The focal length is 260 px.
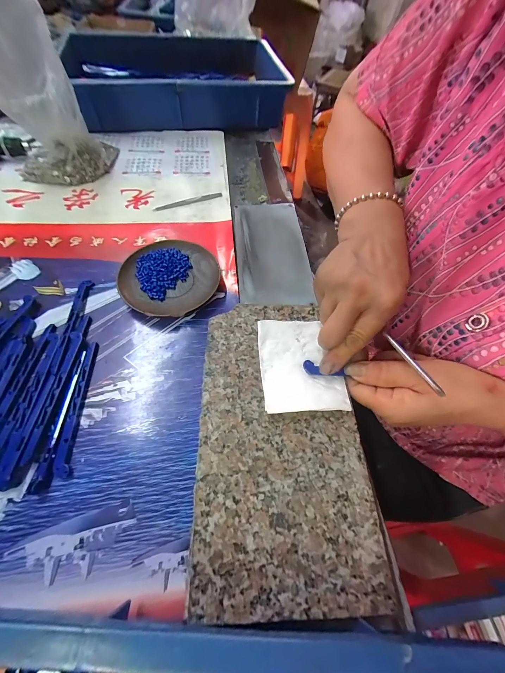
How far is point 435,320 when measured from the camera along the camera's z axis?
23.6 centimetres

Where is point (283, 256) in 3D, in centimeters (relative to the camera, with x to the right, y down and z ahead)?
(4.2, -10.7, 35.5)

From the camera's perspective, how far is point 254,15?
2.369ft

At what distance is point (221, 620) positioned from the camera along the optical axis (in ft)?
0.522

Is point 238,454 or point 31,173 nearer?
point 238,454

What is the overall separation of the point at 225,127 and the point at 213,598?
688 millimetres

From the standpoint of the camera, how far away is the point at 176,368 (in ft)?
0.871

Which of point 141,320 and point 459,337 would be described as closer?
point 459,337

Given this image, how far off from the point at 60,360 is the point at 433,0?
42.5cm

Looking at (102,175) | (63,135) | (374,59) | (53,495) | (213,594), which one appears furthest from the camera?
(102,175)

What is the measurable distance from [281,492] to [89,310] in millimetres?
271

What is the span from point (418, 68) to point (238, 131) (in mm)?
405

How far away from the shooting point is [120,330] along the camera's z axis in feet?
0.935

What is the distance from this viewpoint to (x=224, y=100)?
481 millimetres

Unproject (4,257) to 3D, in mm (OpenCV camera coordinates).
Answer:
(-308, -98, 327)

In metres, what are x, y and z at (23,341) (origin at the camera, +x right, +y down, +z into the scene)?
(-0.228, 0.005, 0.262)

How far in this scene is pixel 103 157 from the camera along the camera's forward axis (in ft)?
1.420

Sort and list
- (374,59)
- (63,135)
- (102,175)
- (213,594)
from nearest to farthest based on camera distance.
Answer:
(213,594), (374,59), (63,135), (102,175)

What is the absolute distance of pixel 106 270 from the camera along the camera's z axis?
32.6 cm

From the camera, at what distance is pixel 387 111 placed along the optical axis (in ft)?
0.843

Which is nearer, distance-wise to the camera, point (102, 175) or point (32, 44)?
point (32, 44)

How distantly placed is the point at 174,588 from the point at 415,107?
1.393 feet

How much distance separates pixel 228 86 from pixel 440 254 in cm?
48.6
